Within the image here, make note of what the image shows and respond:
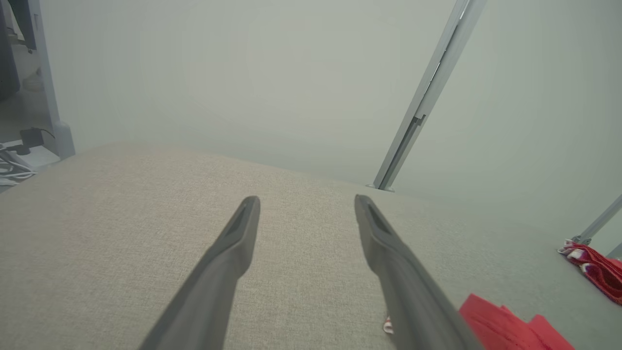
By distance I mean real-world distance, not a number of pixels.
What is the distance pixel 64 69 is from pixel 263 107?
0.48m

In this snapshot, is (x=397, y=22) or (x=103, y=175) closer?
(x=103, y=175)

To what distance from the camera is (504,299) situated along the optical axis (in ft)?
0.96

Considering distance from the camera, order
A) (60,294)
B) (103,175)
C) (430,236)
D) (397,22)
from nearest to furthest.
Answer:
(60,294) → (103,175) → (430,236) → (397,22)

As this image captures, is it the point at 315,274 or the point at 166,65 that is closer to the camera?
the point at 315,274

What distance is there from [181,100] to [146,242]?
510mm

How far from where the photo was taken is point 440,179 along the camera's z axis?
2.658ft

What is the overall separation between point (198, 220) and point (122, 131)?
58.1cm

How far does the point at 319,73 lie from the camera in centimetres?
61.3

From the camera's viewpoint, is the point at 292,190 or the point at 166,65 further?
the point at 166,65

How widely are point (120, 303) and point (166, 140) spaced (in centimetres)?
60.1

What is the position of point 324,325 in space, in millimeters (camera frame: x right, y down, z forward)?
(13, 125, 209)

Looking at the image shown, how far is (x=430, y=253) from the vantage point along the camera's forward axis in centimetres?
33.0

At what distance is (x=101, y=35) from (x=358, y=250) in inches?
27.74

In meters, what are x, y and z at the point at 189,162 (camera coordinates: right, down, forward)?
(-0.200, -0.038, 0.393)

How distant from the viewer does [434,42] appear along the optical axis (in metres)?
0.60

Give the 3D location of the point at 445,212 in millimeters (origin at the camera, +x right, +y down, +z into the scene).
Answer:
(274, 54, 474)

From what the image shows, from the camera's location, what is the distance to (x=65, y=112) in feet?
2.01

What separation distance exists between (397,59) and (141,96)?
2.203ft

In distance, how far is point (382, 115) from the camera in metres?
0.69

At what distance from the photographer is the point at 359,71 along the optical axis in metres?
0.62

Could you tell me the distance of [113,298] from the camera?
0.604 ft

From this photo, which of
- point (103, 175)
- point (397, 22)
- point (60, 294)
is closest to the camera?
point (60, 294)
